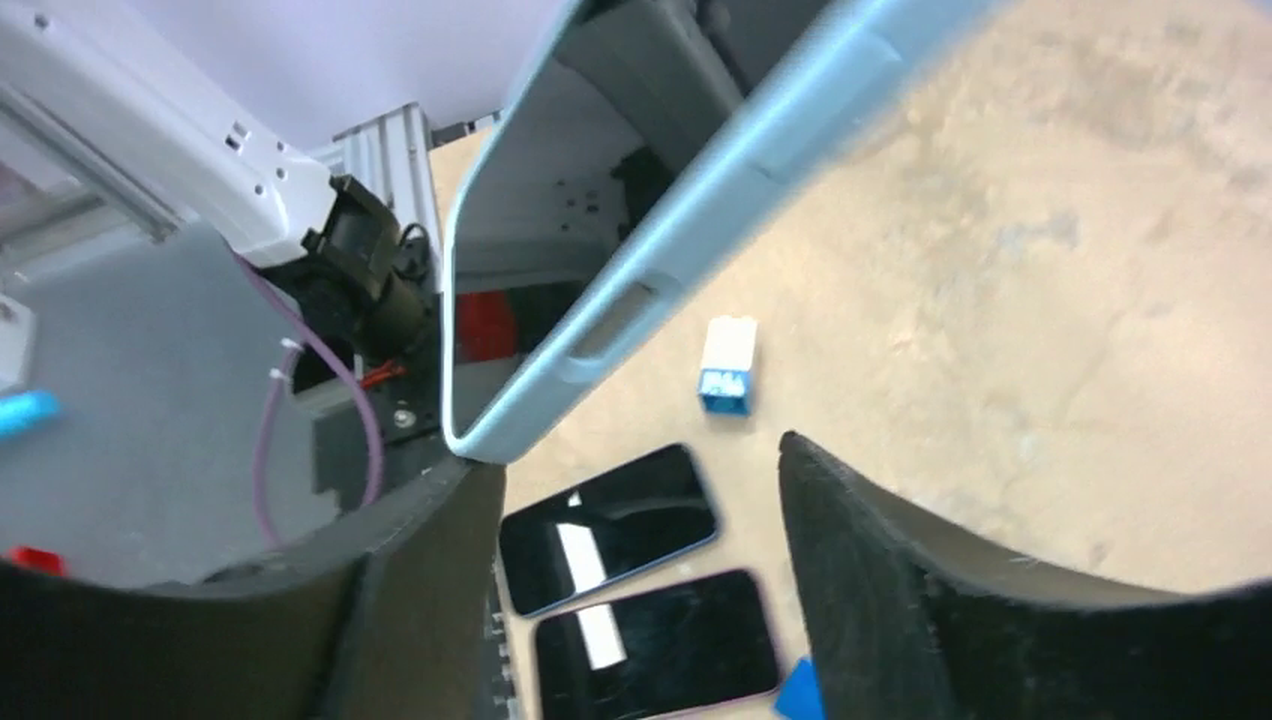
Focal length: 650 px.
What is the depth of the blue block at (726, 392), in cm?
42.1
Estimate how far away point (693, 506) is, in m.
0.417
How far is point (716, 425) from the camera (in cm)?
45.0
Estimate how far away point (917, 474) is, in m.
0.403
